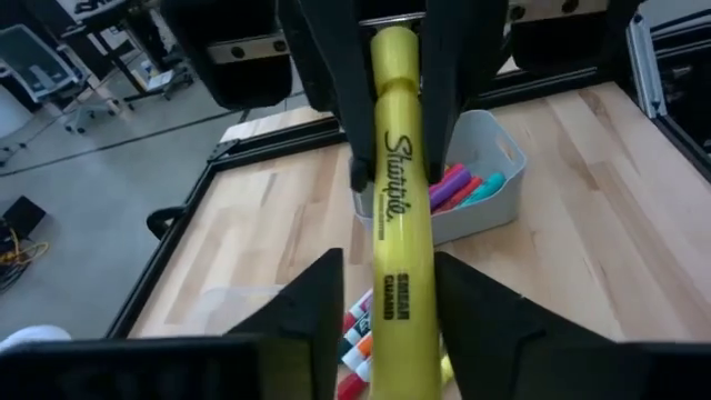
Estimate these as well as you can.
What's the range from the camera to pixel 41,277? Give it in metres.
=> 2.334 metres
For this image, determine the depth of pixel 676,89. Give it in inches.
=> 21.5 inches
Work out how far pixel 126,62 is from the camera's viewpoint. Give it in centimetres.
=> 415.3 centimetres
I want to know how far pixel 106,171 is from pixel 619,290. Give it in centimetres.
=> 381.8 centimetres
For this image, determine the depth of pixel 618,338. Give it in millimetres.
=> 306 millimetres
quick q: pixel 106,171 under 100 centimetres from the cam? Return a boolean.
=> false
